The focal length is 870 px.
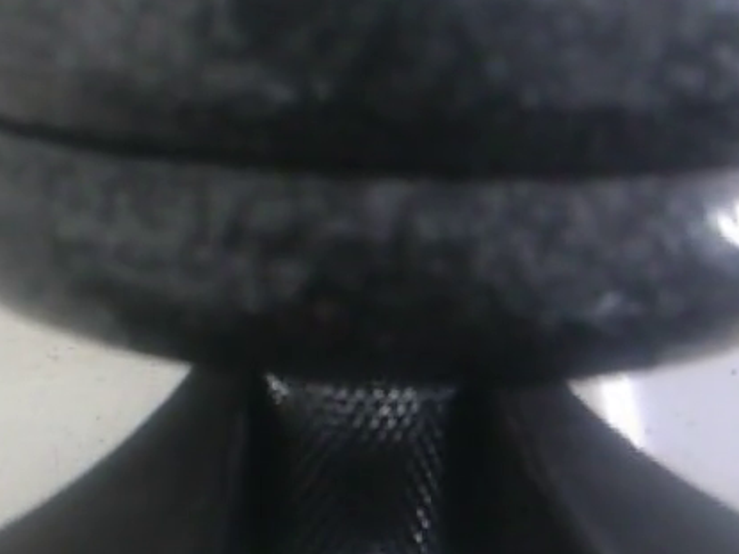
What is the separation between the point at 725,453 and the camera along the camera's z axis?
0.204 m

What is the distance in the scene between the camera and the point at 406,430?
99 mm

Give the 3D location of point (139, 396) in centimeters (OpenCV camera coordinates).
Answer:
(-4.7, 2.4, 18.0)

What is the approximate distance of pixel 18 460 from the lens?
174mm

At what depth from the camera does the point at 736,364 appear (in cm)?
20.4

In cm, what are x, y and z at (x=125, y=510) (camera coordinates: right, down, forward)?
(-2.1, 2.0, 7.7)

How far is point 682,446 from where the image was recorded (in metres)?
0.202

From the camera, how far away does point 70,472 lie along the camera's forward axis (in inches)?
6.94

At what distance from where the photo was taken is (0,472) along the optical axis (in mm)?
173

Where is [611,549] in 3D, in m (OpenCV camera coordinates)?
(0.018, 0.021, 0.069)

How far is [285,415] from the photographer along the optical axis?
10.0 cm

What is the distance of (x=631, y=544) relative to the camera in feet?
0.231
